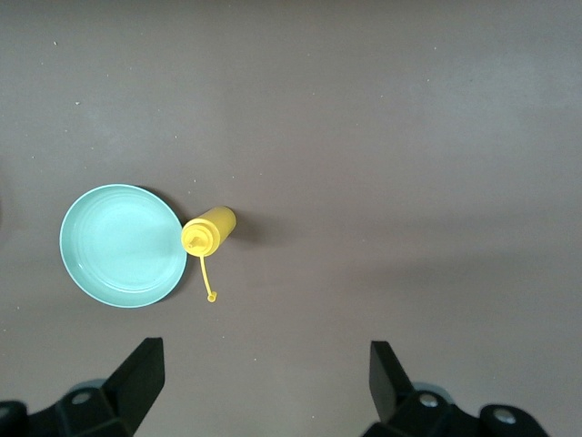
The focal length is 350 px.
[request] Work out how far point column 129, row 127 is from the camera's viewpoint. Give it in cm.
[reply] 53.7 cm
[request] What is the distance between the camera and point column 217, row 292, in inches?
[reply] 23.0 in
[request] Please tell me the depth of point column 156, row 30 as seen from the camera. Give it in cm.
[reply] 51.3 cm
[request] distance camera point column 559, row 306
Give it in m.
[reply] 0.584 m
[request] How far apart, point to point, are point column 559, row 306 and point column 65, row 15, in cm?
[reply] 89.9 cm
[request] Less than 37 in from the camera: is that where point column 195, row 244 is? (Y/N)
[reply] Y
